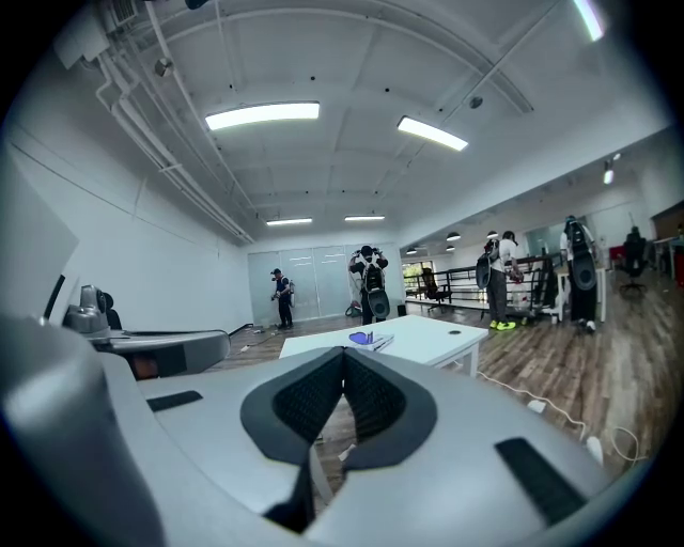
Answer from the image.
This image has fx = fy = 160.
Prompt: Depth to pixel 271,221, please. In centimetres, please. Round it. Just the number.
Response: 390

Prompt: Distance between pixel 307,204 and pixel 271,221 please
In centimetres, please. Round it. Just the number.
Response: 134

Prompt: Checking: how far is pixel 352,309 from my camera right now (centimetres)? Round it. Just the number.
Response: 474

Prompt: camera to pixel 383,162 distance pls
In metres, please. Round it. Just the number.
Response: 3.25

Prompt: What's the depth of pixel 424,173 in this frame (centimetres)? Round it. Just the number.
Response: 366

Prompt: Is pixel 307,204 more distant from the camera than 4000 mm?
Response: Yes

